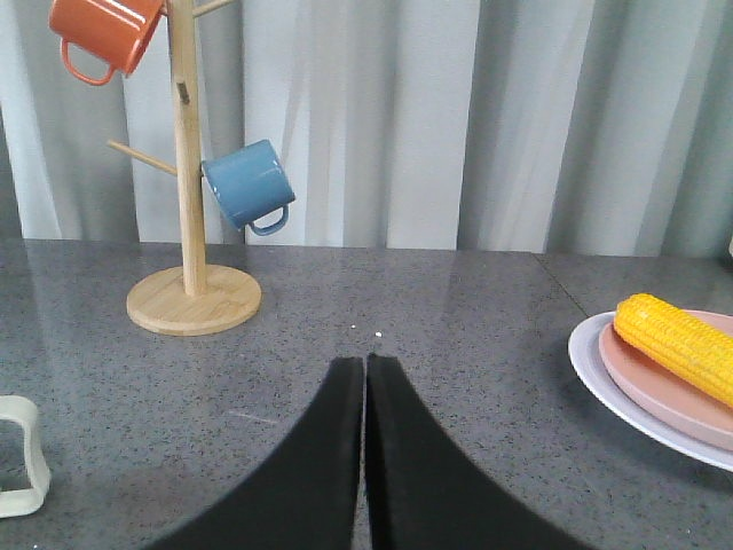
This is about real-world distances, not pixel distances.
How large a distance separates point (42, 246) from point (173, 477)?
433 millimetres

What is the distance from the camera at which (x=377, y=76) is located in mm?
672

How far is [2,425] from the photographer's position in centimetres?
41.0

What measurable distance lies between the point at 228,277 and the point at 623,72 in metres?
0.535

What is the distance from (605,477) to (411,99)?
0.453 meters

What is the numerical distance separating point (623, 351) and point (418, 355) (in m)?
0.181

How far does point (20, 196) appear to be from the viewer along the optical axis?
2.233ft

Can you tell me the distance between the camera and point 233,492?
6.8 cm

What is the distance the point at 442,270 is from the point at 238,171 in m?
0.296

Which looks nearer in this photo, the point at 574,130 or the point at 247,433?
the point at 247,433

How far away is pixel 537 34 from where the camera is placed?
64.7cm

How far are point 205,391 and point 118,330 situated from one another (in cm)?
13.0

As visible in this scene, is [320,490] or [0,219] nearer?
[320,490]

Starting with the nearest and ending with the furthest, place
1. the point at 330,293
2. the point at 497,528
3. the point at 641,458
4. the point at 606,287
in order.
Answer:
the point at 497,528, the point at 641,458, the point at 330,293, the point at 606,287

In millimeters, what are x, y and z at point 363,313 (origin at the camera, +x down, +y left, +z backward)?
(53, 7, -593)

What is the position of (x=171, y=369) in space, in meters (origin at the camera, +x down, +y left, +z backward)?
(0.091, 0.171, -0.483)

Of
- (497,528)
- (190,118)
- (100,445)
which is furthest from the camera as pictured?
(190,118)

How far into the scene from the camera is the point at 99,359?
1.606 ft

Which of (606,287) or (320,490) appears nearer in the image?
(320,490)

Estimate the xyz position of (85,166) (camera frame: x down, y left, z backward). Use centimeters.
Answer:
(-11.9, 35.3, -70.0)

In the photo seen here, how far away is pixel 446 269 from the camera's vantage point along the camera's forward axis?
705 mm

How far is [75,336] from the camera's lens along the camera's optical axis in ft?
1.698

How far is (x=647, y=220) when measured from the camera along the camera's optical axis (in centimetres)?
78.9
